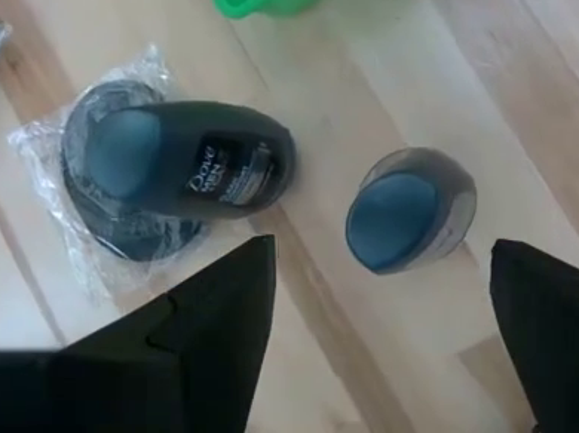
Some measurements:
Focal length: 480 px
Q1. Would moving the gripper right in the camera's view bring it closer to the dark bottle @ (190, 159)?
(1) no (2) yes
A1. 1

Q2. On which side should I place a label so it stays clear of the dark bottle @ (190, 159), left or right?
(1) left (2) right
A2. 2

